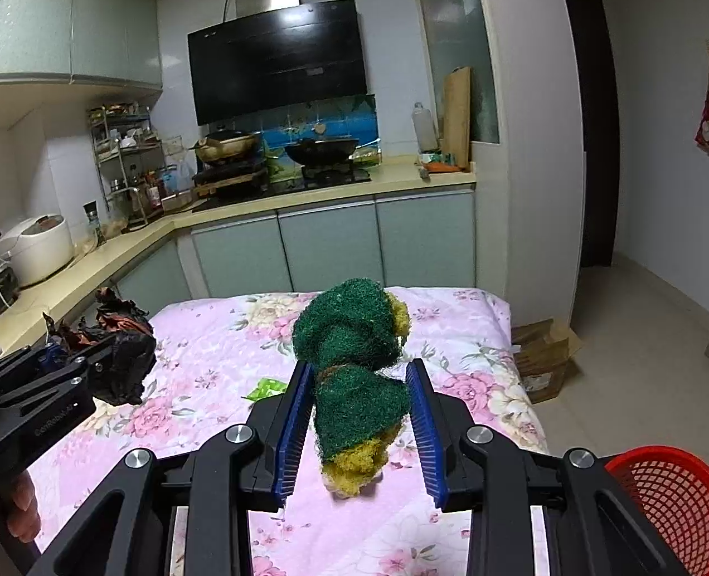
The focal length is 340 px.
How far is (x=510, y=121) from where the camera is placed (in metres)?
0.855

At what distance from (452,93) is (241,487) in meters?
1.437

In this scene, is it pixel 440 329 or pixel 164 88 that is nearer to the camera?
pixel 440 329

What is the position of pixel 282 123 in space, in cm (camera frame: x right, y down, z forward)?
(-36.6, -83.2, 157.8)

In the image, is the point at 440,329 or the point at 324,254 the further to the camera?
the point at 324,254

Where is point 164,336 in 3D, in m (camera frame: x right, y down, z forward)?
(-0.346, 0.089, 0.554)

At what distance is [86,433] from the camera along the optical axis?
349mm

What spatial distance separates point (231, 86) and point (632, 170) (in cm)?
245.0

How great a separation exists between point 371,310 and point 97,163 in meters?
1.660

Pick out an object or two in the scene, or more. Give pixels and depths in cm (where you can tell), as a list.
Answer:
- round red mesh plastic basket [681, 507]
- pink floral cloth [363, 546]: 22.4 cm

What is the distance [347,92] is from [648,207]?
1964 millimetres

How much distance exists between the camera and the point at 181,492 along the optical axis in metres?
0.063

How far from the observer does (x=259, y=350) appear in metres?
0.504

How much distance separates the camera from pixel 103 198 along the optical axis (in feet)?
3.985

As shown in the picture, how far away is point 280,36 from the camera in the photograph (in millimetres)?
1274

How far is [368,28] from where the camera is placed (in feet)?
4.474

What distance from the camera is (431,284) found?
138.1 cm

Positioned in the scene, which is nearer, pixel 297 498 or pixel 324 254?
pixel 297 498
